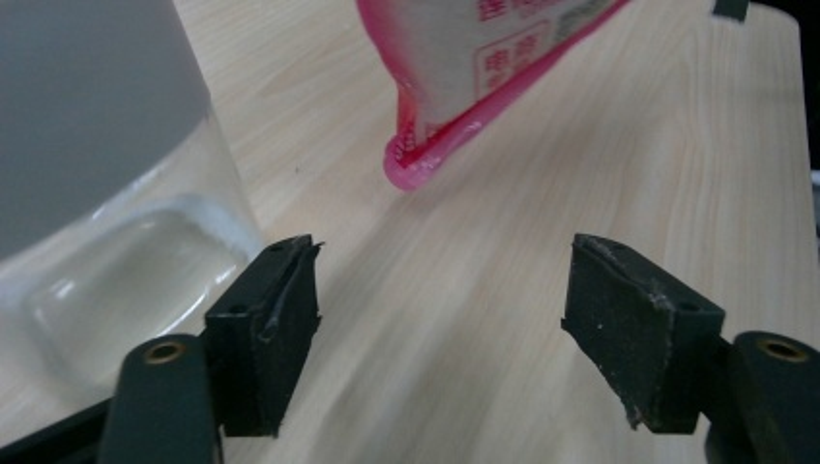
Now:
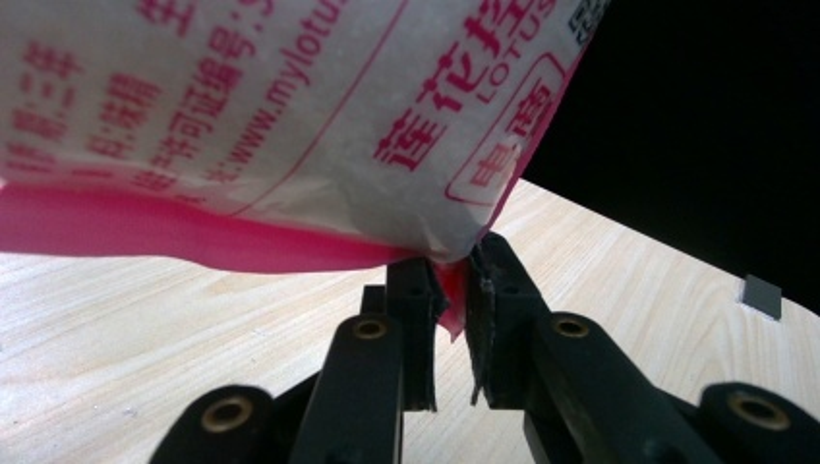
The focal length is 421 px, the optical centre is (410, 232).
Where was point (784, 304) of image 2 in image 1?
[750, 7]
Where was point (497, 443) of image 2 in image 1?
[515, 136]
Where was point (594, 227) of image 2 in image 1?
out of view
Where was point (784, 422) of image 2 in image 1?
on the gripper
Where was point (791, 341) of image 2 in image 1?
[752, 34]
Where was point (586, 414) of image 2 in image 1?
on the gripper
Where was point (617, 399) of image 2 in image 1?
on the gripper
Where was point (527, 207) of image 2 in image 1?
out of view
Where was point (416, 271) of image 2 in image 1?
on the gripper
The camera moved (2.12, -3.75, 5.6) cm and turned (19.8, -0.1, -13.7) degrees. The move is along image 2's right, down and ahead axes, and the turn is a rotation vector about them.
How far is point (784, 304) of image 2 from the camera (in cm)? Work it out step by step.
In image 1: (750, 7)
Lens distortion: small
Without the rotation = (750, 7) rotated by (-19.8, 0.1, 13.7) degrees = (747, 246)
Disparity in y = 246 - 304 = -58 px
Pixels from centre = 246 - 232 = 14 px
Depth = (focal length * move down - pixels from centre * move ahead) / disparity = (421 * (-3.75) - 14 * 5.6) / (-58) = (-1578.75 - 78.4) / (-58) = -1657.15 / (-58) = 28.6 cm
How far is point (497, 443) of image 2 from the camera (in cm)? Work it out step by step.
In image 1: (515, 136)
Lens distortion: small
Without the rotation = (515, 136) rotated by (-19.8, 0.1, 13.7) degrees = (517, 309)
Disparity in y = 309 - 443 = -134 px
Pixels from centre = 309 - 232 = 77 px
Depth = (focal length * move down - pixels from centre * move ahead) / disparity = (421 * (-3.75) - 77 * 5.6) / (-134) = (-1578.75 - 431.2) / (-134) = -2009.95 / (-134) = 15.0 cm
